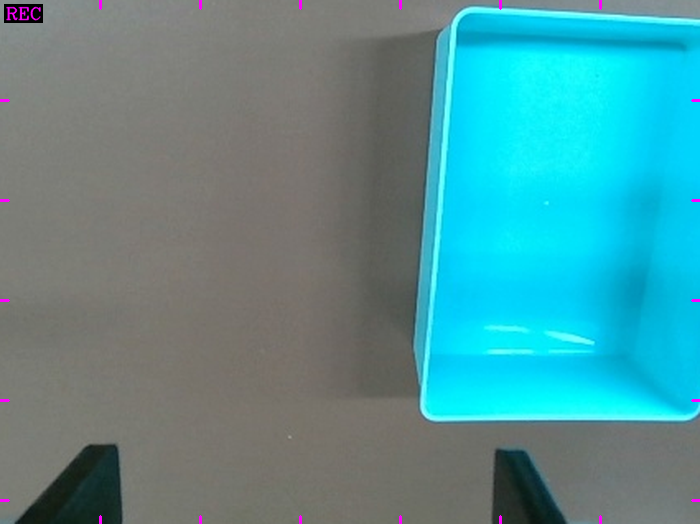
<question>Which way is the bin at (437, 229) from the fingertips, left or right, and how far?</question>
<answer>0.076 meters to the right</answer>
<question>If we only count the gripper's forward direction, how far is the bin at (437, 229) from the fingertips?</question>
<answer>0.322 meters</answer>
